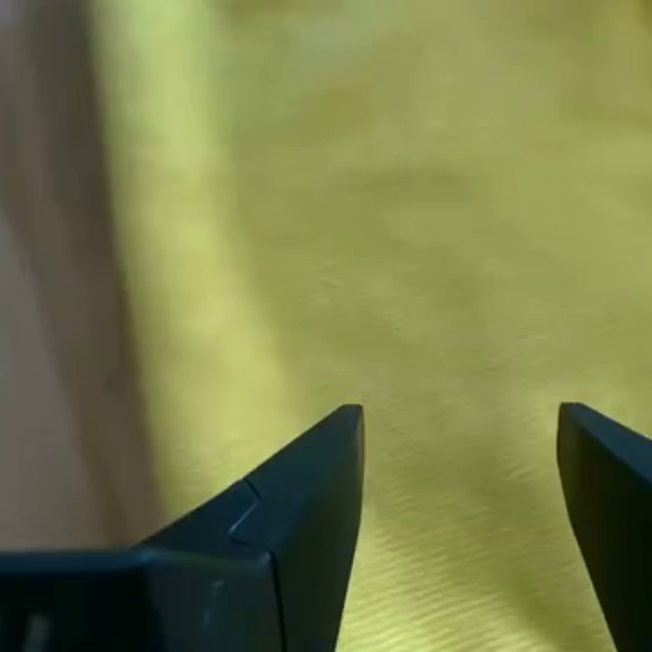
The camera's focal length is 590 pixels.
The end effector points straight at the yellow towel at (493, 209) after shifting 1 centimeter to the right and 3 centimeters up.
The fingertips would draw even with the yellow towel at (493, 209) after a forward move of 8 centimeters.
